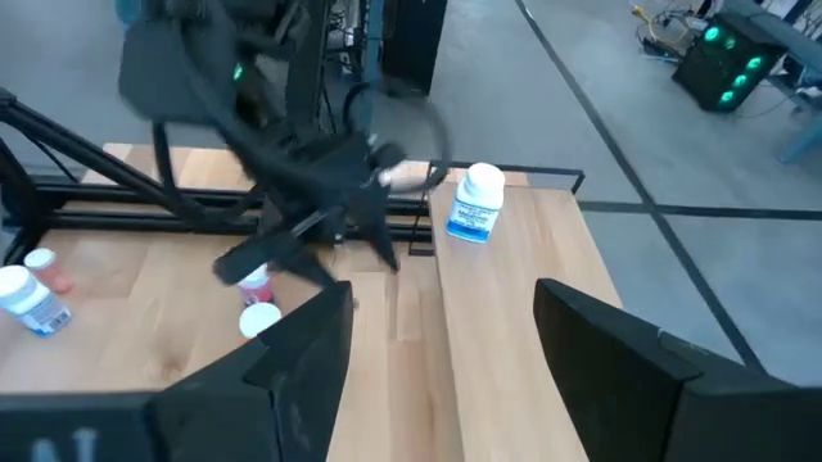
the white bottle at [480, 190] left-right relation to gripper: right
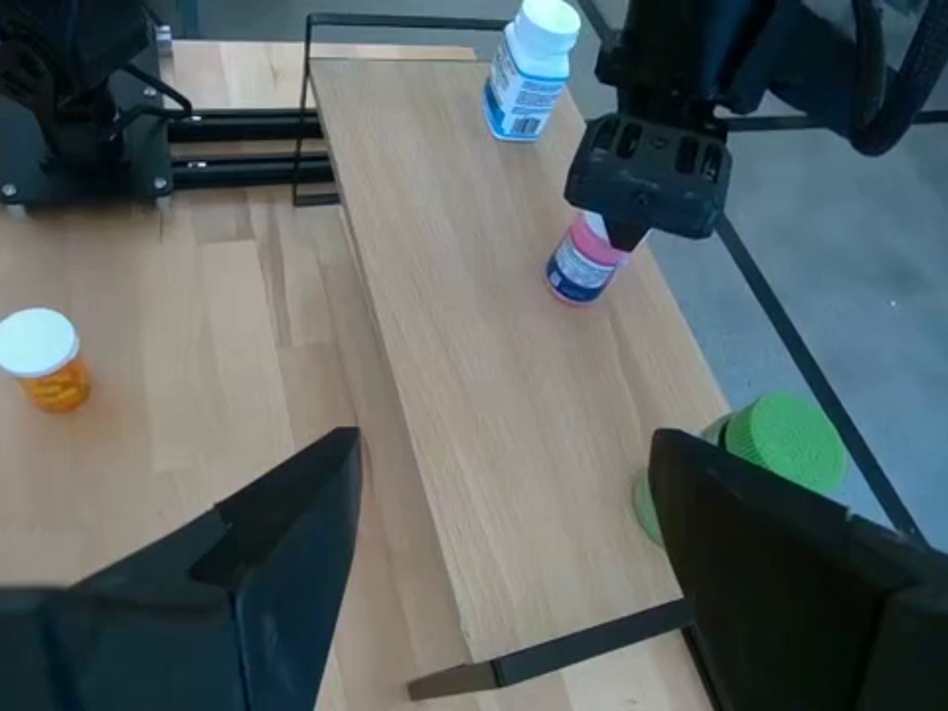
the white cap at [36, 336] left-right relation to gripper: left
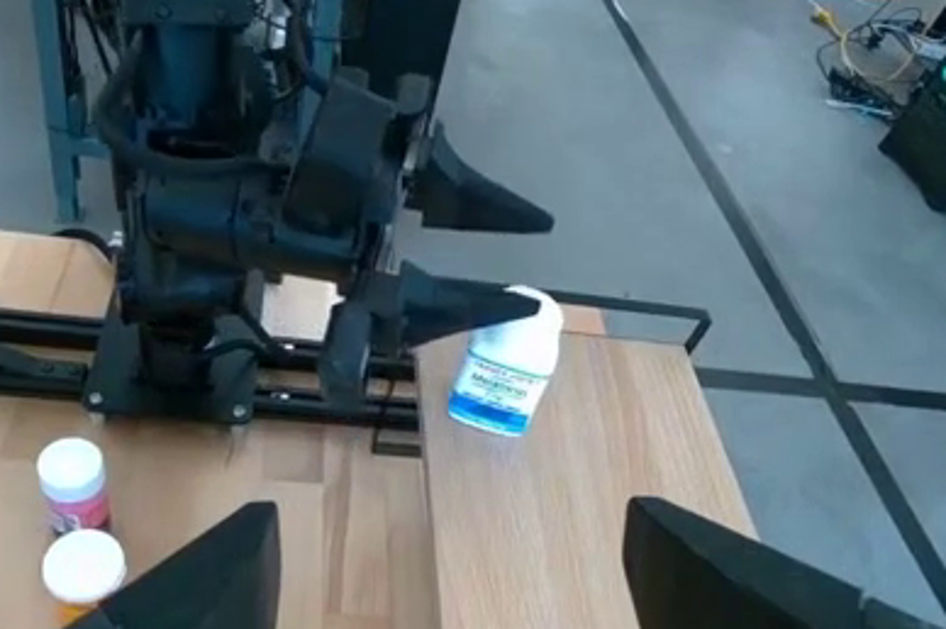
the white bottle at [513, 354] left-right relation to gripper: right
